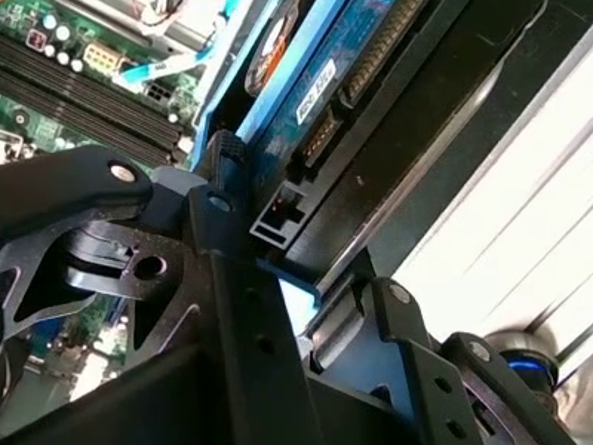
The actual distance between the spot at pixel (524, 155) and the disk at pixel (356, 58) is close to thirty-three centimetres.
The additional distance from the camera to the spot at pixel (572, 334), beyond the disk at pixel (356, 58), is thirty-six centimetres.
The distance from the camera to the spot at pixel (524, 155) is forty-one centimetres.
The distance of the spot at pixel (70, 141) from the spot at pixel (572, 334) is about forty-one centimetres.
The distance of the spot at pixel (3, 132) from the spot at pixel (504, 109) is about thirty-one centimetres.
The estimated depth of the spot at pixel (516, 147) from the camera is forty-one centimetres.
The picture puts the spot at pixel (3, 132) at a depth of thirty-seven centimetres.
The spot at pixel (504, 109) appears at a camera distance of twenty-one centimetres.
